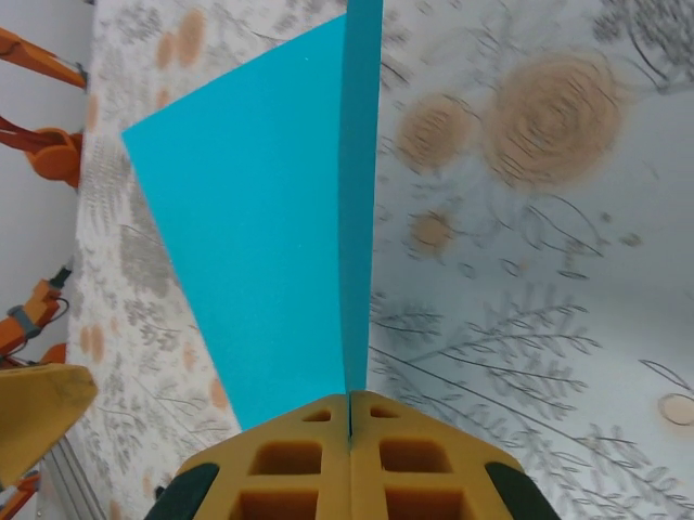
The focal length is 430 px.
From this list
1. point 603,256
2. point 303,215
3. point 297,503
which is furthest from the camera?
point 603,256

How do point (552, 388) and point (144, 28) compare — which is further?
point (144, 28)

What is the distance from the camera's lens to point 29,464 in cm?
20.5

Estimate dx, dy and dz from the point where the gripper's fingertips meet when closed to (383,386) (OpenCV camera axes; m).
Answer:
(0.014, 0.018, 0.082)

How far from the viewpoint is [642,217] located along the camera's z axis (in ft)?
0.38

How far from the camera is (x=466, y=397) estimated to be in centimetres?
15.0

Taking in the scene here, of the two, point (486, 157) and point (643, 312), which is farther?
point (486, 157)

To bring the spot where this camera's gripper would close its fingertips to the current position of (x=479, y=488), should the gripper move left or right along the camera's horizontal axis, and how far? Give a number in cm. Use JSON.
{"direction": "right", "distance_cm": 1.7}

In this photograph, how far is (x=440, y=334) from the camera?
0.518ft

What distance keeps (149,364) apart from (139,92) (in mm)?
226

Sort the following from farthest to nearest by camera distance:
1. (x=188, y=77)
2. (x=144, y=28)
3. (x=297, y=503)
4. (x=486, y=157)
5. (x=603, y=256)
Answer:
(x=144, y=28)
(x=188, y=77)
(x=486, y=157)
(x=603, y=256)
(x=297, y=503)

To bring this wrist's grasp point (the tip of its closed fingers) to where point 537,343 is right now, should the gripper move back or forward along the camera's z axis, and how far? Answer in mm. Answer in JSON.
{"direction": "forward", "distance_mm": 41}

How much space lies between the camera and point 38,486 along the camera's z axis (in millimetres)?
586

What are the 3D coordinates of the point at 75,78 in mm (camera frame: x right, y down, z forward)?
(-312, -207, 484)

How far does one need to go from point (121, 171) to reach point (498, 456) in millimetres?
406

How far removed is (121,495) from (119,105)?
0.35m

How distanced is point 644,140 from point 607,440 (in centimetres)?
8.4

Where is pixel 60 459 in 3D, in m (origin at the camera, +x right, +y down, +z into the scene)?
(-0.351, 0.245, 0.516)

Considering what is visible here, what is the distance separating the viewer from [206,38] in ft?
0.92

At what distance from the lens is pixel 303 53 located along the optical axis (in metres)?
0.09

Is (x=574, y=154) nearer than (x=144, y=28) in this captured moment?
Yes

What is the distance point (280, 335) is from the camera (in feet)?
0.36

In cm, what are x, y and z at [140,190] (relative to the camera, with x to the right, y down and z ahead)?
(-17.2, -5.7, 35.3)

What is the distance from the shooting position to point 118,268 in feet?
1.26

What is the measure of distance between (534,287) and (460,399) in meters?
0.05

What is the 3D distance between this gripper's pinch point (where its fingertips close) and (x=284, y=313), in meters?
0.03

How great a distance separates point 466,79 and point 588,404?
0.11 meters
